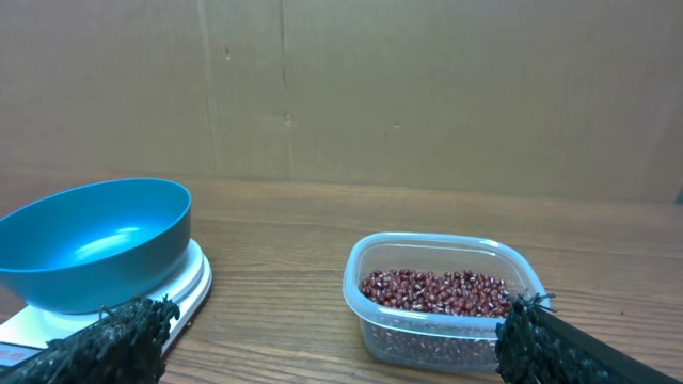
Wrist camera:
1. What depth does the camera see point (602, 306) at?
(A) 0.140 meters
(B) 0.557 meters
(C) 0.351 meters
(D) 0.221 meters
C
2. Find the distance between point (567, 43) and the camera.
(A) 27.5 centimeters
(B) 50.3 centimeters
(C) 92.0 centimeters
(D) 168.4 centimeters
B
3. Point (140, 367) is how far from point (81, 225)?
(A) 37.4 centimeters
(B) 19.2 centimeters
A
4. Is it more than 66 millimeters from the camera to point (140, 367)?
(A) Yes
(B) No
A
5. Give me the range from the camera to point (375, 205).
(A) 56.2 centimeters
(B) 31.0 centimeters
A
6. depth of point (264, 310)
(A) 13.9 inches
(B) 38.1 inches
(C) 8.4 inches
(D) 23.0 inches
A
